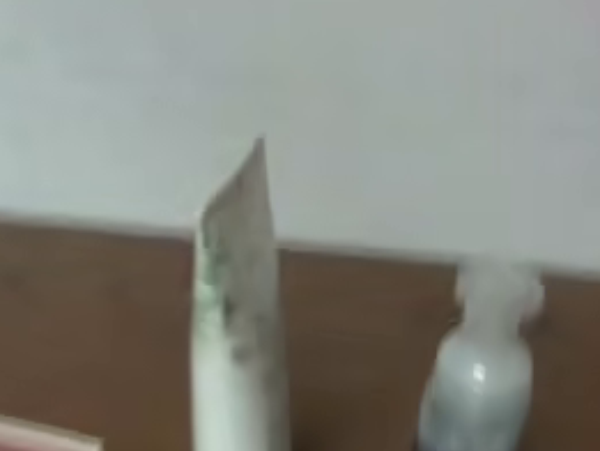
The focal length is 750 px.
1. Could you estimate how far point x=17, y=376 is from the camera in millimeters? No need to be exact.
498 millimetres.
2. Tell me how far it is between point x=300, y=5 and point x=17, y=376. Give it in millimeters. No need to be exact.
Close to 339 millimetres.
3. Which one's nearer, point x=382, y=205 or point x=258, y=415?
Point x=258, y=415 is nearer.
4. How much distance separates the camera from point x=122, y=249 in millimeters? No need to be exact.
I'd say 650 millimetres.
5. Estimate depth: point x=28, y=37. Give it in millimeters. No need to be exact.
623 millimetres or so.
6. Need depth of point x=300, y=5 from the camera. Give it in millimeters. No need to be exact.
The depth is 577 millimetres.
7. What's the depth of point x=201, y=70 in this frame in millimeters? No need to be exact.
I'd estimate 612 millimetres.
